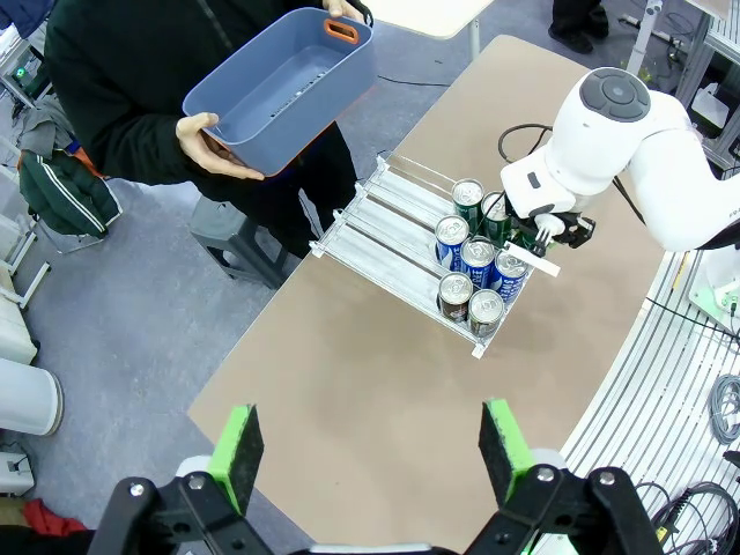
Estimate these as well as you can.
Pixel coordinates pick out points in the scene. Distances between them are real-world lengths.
Could you work out the distance between point (222, 287) and point (572, 517)?
about 194.7 centimeters
From the viewpoint of this shot, is point (572, 517) under 16 centimeters away?
yes
Using depth, how far is point (162, 237) from point (172, 27)?
about 172.5 centimeters
which is deeper point (222, 287) or point (257, 392)
point (222, 287)
From where this photo was taken, how far away is point (172, 27)?
about 53.1 centimeters
